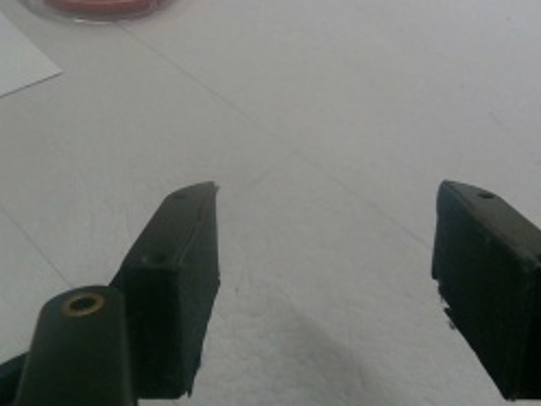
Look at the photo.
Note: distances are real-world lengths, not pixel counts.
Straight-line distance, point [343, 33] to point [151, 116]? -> Roughly 11.3 cm.
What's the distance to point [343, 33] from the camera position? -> Roughly 24.1 cm.
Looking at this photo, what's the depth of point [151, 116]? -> Roughly 18.9 cm.
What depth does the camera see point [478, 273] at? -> Roughly 8.2 cm.
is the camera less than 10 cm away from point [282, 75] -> Nope.
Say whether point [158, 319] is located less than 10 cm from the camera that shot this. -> Yep.
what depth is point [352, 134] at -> Roughly 19.5 cm.
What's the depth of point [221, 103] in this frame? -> Roughly 19.8 cm.
